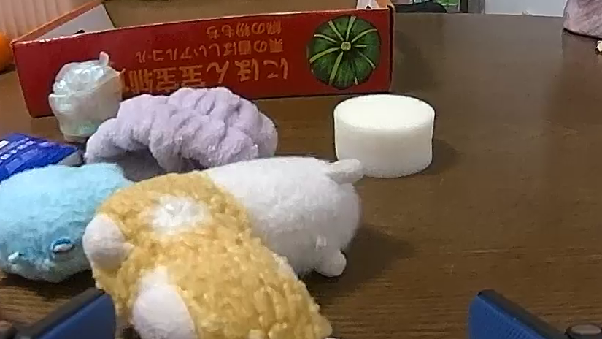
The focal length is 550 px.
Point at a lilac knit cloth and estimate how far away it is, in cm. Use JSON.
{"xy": [193, 128], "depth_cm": 26.8}
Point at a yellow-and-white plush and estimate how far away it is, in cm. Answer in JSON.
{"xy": [233, 333], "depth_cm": 14.1}
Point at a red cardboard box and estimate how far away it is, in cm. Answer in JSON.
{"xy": [298, 36], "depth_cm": 41.5}
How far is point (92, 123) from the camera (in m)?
0.372
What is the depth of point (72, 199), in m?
0.237
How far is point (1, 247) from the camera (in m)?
0.223
